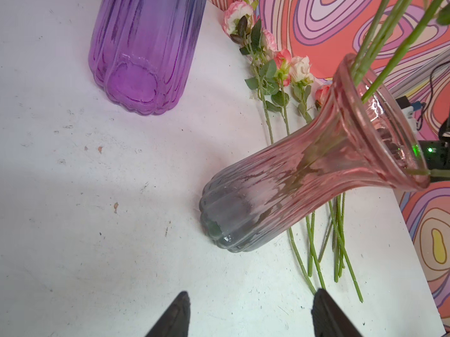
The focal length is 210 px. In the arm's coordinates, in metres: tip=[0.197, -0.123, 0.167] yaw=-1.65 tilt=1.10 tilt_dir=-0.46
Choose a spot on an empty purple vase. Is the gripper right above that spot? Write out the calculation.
Empty purple vase: pixel (141, 51)
Spot straight below the gripper: (149, 309)
Offset right in the image ≈ -0.074 m
Offset up in the image ≈ 0.206 m
Image right, in the arm's axes = (cos(yaw), sin(yaw)) = (cos(-1.65), sin(-1.65)) = (-0.079, -0.997)
Image up, in the arm's axes = (-sin(yaw), cos(yaw)) = (0.997, -0.079)
Move = offset right × image right + offset up × image up = -0.074 × (-0.079, -0.997) + 0.206 × (0.997, -0.079) = (0.211, 0.058) m
New position = tip + move = (0.197, -0.123) + (0.211, 0.058) = (0.408, -0.065) m
Distance to move = √(0.211² + 0.058²) = 0.219 m
Lined up (within 0.02 m)? 0.219 ≥ 0.02, so no
